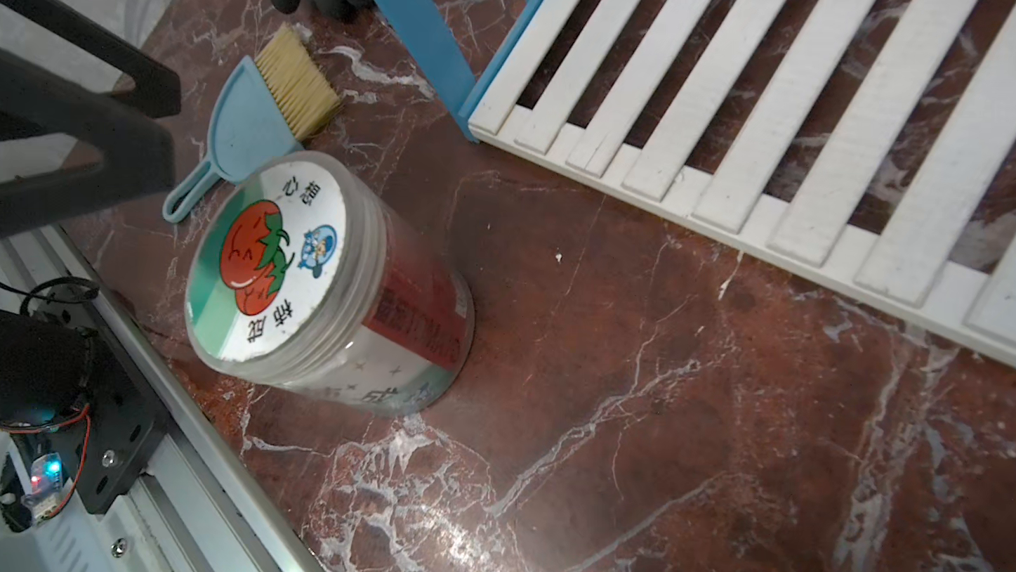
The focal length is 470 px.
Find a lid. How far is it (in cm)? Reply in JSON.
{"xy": [272, 249], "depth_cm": 17.2}
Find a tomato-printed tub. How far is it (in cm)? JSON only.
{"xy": [328, 310], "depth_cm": 15.6}
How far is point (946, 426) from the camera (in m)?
0.156
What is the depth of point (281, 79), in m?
0.340
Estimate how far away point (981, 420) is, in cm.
15.3
